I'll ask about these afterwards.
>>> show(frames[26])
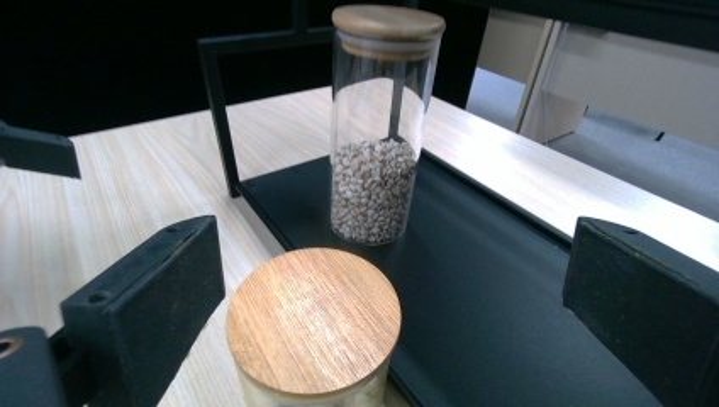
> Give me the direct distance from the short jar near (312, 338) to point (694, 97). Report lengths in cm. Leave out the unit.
193.9
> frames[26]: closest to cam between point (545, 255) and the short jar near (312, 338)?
short jar near (312, 338)
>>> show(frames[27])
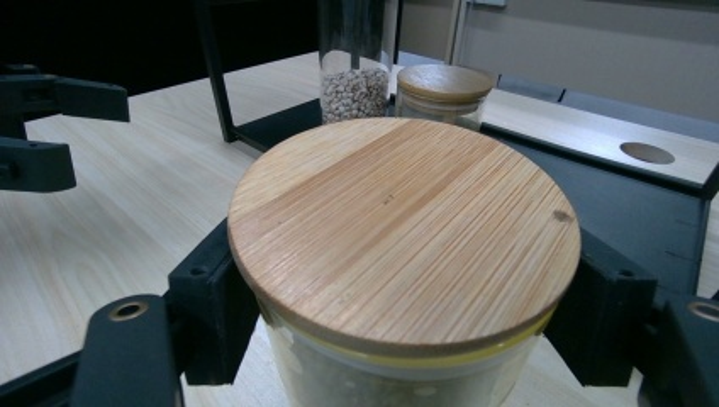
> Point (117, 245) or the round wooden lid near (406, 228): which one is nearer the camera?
round wooden lid near (406, 228)
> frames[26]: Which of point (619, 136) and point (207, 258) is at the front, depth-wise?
point (207, 258)
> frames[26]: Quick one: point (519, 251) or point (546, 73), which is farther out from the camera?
point (546, 73)
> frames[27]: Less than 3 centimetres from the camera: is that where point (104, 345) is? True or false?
False
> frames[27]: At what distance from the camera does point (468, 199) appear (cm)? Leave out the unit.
8.1
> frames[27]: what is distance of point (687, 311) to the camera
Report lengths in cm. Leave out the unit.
6.2
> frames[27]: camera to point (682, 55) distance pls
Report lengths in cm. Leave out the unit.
148.9
